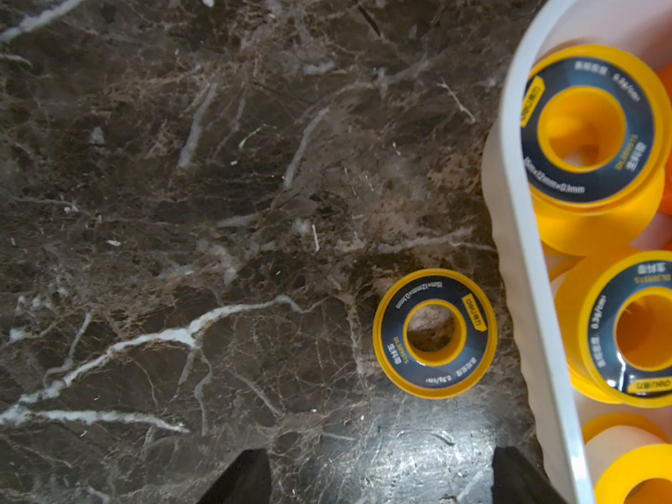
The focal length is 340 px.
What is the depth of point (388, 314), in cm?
15.4
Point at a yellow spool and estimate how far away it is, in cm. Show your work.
Position in the image: (642, 307)
Edges: (629, 248), (662, 406)
Size in the image = √((662 - 629)² + (406 - 248)²) = 161 px
Real size ≈ 5.8 cm
Distance = focal length × real size / size in the image = 340 × 5.8 / 161 = 12.2 cm
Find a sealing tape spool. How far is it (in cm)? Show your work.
Position in the image: (437, 374)
Edges: (435, 269), (435, 399)
Size in the image = 399 - 269 = 130 px
Real size ≈ 5.6 cm
Distance = focal length × real size / size in the image = 340 × 5.6 / 130 = 14.6 cm
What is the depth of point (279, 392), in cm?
17.5
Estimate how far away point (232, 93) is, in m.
0.167
